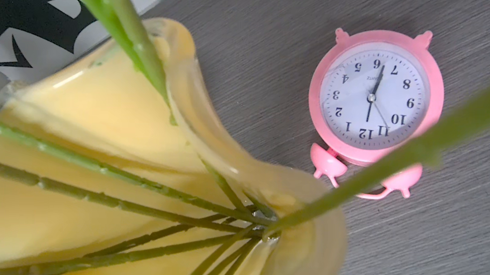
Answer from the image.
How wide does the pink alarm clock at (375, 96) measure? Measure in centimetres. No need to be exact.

10cm

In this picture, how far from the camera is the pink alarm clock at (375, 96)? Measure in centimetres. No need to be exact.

26cm

